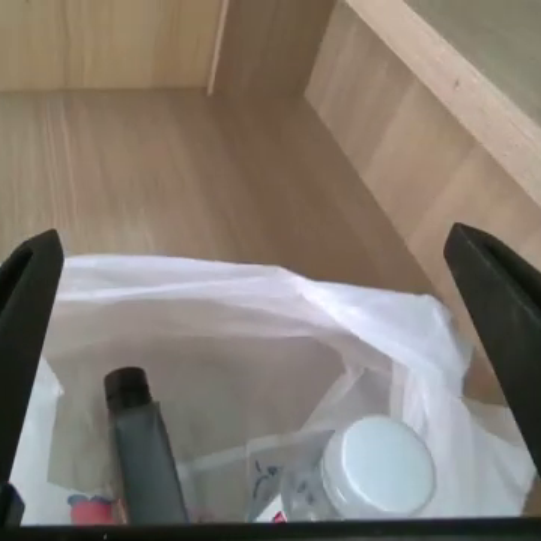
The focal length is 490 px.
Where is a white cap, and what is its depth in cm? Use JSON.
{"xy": [376, 459], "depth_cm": 19.0}
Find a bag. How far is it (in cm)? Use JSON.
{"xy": [277, 353], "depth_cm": 42.8}
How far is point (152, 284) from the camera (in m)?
0.309
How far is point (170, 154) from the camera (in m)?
0.571
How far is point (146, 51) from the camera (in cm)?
60.1
